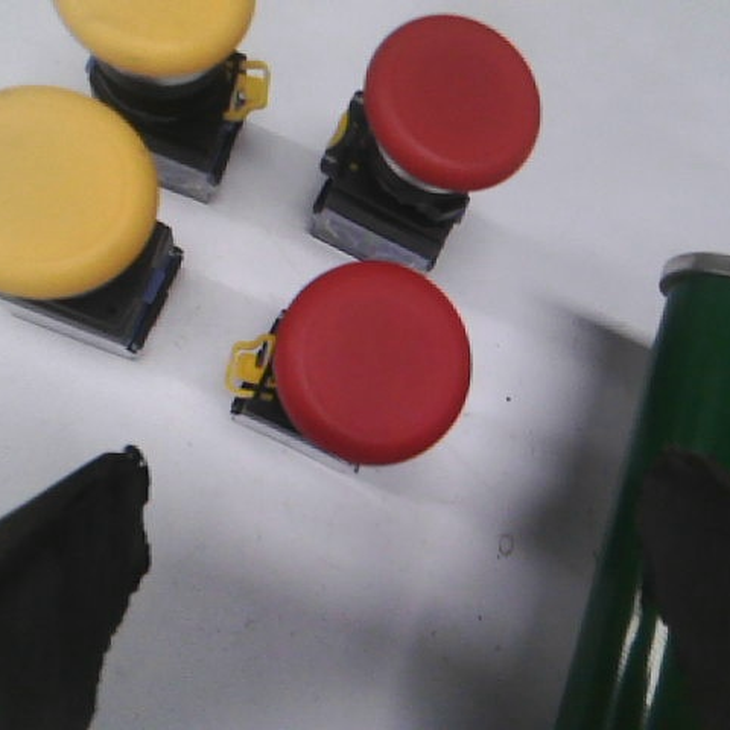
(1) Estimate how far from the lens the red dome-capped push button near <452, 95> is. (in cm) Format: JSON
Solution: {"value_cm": 15.5}
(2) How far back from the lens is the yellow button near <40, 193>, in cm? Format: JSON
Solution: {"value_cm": 13.0}
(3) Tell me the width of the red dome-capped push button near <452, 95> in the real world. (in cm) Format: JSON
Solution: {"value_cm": 3.8}
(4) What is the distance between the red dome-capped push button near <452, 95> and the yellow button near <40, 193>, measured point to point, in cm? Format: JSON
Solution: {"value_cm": 8.1}
